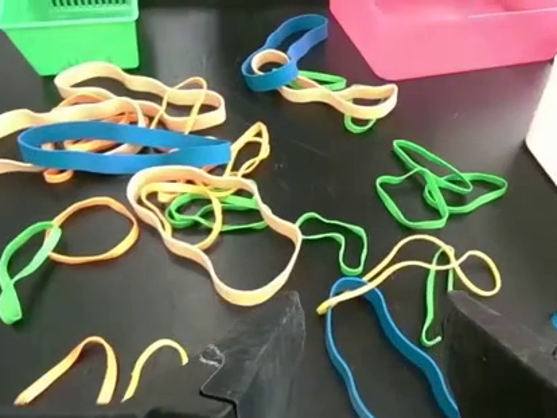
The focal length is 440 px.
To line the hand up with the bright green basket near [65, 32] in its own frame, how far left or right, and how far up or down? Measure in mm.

247 mm to the left, 91 mm up

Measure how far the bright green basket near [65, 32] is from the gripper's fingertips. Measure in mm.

413 mm

